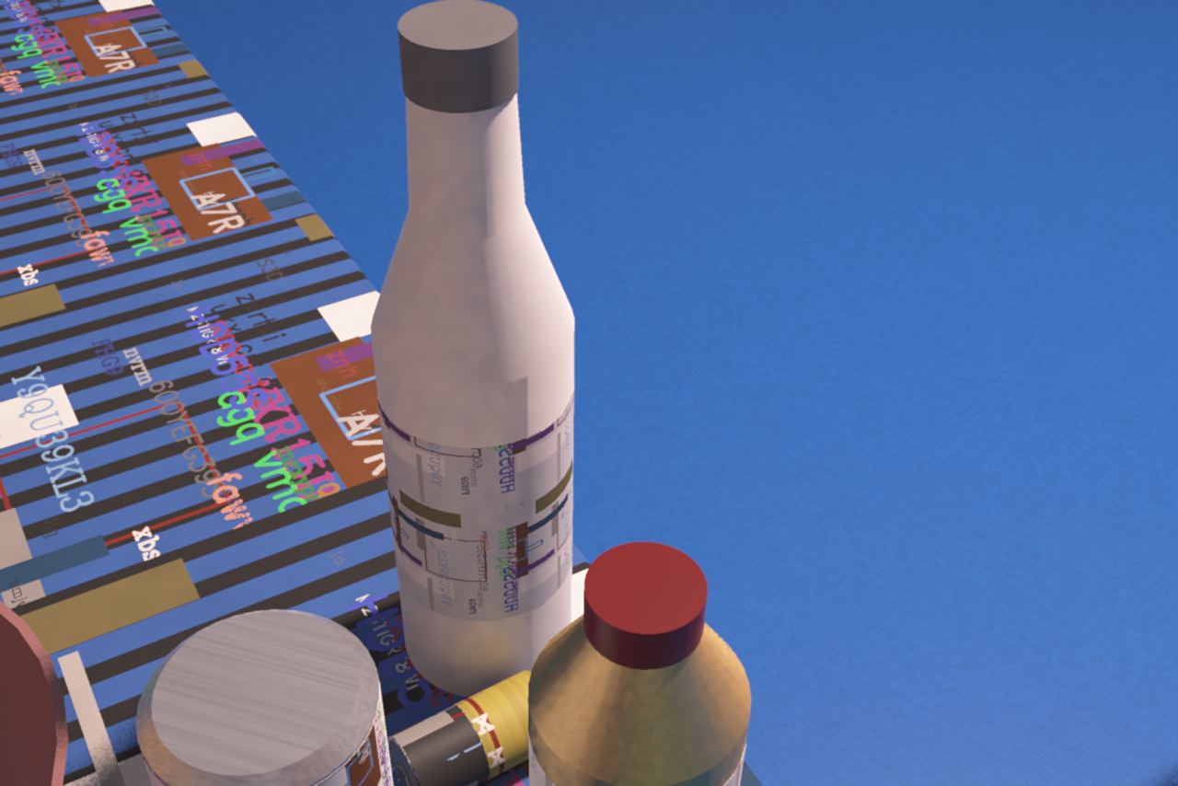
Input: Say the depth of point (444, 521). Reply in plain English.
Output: I'd estimate 0.406 m.
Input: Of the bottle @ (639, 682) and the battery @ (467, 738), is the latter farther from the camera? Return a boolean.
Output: true
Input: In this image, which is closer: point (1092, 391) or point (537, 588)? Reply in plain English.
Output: Point (537, 588) is nearer the lens.
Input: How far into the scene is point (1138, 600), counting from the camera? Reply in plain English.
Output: 1.494 m.
